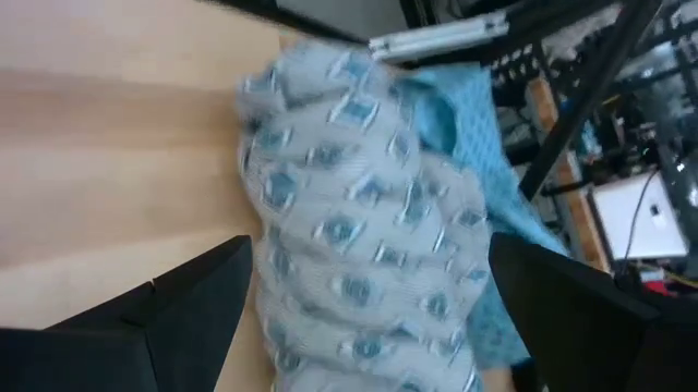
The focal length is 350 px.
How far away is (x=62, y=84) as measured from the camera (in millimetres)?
149

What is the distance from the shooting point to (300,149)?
6.26 inches

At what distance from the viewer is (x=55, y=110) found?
0.476 ft

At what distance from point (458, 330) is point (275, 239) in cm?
10.1

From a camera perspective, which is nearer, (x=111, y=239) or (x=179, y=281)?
(x=179, y=281)

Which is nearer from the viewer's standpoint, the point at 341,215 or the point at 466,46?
the point at 341,215

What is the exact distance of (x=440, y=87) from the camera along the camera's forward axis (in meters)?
0.249

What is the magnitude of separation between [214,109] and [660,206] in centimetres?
152.8

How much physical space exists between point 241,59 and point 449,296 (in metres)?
0.188

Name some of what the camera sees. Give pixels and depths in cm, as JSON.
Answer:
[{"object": "grey cloth", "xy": [360, 218], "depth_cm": 15.8}]

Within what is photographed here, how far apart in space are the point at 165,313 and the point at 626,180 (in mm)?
1557

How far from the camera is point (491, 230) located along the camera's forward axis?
279 mm

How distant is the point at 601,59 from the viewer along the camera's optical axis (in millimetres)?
340

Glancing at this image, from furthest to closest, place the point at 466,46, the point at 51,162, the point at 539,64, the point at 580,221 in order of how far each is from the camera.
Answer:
the point at 539,64, the point at 580,221, the point at 466,46, the point at 51,162

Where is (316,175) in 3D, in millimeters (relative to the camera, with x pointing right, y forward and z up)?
(-13, 156, 9)

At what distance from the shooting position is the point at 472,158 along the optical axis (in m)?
0.283

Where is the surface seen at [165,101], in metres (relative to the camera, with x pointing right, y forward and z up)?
(-0.093, 0.181, 0.048)

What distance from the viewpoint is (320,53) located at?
162mm
